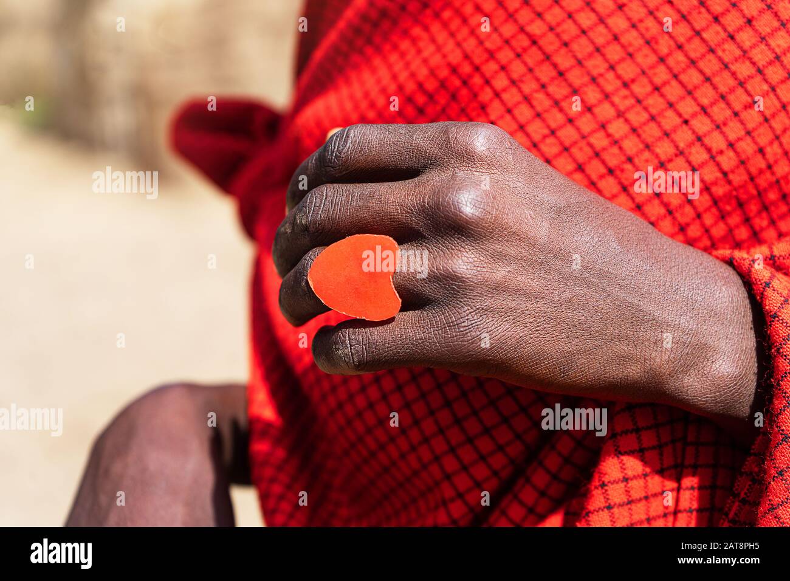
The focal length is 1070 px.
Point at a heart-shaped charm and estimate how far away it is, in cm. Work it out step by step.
Location: (358, 276)
Edge pixels: (313, 262), (400, 297)
Apparent size = √((400 - 313)² + (297 - 262)²) = 94 px
Physical size ≈ 3.0 cm
Depth = focal length × physical size / apparent size = 1070 × 3.0 / 94 = 34.1 cm
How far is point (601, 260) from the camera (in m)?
0.34
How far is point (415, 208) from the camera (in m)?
0.34
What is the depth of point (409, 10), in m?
0.43
